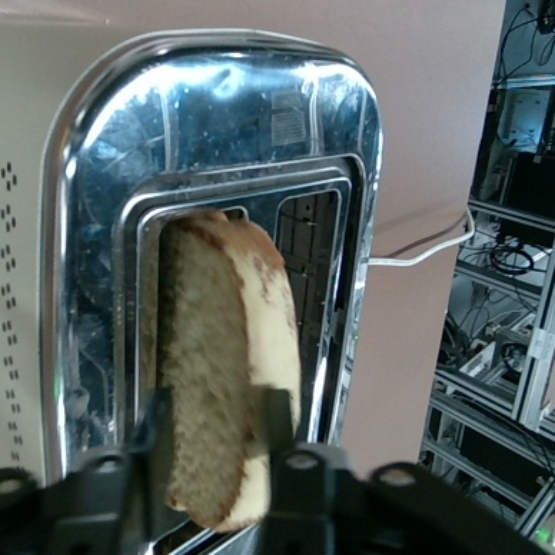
What is the true 3D distance from the toaster at (10, 259) to the bread at (225, 371)?
approx 7.5 centimetres

Estimate the distance between the camera and the toaster.
It's 17.2 centimetres away.

Need the bread's length.
Best guess, 9.7 centimetres.

If I'm looking through this camera, how far away is the bread?
Somewhere near 16.1 centimetres.

